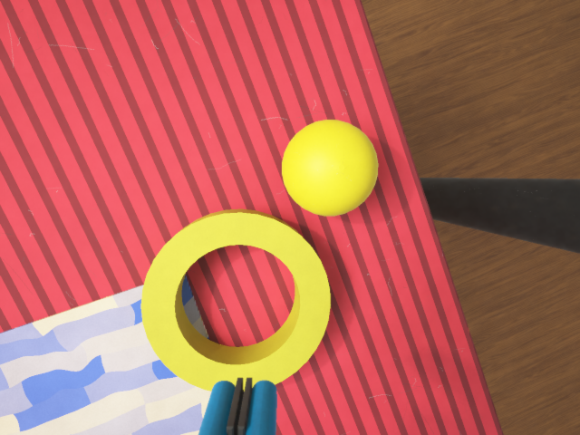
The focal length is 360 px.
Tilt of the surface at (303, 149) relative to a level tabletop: 49 deg
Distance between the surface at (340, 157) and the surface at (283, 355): 12.9 centimetres
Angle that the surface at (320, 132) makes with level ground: 50 deg
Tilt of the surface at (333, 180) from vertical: 74 deg
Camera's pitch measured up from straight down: 9 deg
